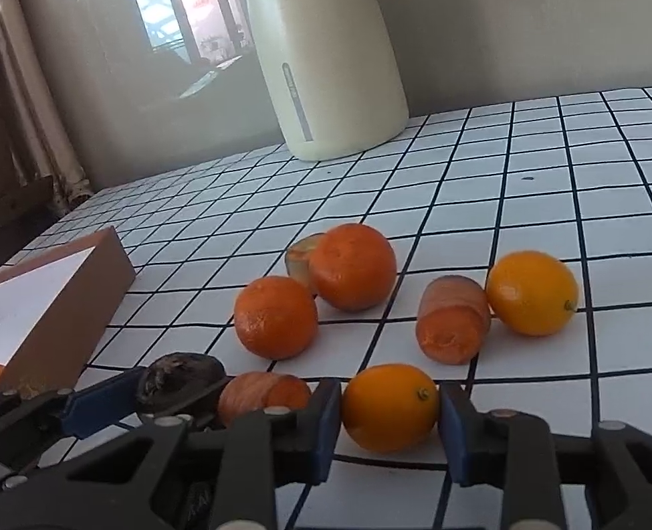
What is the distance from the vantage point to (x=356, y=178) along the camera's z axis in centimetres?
41.6

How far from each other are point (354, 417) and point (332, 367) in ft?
0.276

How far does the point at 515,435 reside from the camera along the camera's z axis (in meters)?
0.083

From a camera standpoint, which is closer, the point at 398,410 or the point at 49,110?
the point at 398,410

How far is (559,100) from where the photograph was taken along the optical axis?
443 millimetres

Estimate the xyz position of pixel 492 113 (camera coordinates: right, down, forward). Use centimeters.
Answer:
(16.3, -15.3, 46.4)

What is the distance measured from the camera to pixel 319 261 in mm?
236

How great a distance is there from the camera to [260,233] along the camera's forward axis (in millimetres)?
380

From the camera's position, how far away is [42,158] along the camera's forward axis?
77.9 centimetres

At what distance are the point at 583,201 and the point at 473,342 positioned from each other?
14.5 cm

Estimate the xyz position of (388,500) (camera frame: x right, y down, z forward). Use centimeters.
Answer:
(1.8, 7.5, 14.6)

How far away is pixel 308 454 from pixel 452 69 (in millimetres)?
517

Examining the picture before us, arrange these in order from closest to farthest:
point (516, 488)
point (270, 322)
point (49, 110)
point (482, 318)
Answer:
point (516, 488) → point (482, 318) → point (270, 322) → point (49, 110)

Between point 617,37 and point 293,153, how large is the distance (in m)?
0.372

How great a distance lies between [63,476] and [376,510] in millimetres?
106

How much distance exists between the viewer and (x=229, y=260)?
1.162 feet

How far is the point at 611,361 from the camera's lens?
0.527ft

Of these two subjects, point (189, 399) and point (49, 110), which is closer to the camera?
point (189, 399)

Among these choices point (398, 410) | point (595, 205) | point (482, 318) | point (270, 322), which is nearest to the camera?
point (398, 410)

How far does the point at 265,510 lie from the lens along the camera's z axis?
0.208 ft

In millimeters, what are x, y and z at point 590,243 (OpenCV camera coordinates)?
(133, -12, 228)

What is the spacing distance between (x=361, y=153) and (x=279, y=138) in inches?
8.26

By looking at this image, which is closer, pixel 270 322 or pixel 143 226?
pixel 270 322
